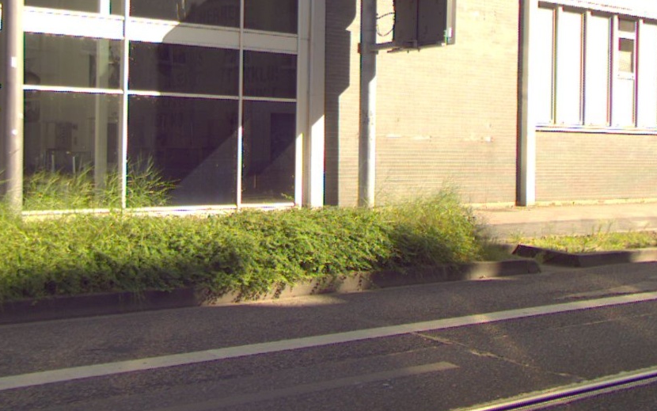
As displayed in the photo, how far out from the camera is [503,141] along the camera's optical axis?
58.4ft

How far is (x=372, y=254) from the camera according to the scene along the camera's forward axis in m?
9.00

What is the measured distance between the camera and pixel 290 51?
1415 cm

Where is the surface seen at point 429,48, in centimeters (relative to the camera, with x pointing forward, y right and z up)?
(1630, 205, 313)

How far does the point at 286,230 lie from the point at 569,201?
11.0m

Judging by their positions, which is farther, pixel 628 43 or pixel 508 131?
pixel 628 43

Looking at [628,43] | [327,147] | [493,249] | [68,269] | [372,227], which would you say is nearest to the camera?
[68,269]

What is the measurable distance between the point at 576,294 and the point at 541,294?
13.4 inches

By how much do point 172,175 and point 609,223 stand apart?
305 inches

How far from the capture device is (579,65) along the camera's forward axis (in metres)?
19.3

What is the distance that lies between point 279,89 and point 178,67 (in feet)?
10.2

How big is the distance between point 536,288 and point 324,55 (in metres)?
7.53

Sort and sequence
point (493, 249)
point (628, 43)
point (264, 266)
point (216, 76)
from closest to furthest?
point (264, 266) → point (493, 249) → point (216, 76) → point (628, 43)

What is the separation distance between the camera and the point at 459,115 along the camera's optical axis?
55.6 ft

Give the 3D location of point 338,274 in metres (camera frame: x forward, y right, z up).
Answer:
(8.55, 0.08, -0.70)

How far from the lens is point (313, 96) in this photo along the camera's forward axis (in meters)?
14.4

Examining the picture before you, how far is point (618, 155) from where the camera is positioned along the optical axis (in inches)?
801

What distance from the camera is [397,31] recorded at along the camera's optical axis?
14626 millimetres

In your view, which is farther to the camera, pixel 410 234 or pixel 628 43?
pixel 628 43

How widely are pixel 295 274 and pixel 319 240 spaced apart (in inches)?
22.3

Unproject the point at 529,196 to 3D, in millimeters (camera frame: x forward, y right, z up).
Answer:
(18318, 4461, 221)

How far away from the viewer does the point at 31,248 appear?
270 inches

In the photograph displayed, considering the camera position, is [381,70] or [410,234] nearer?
[410,234]
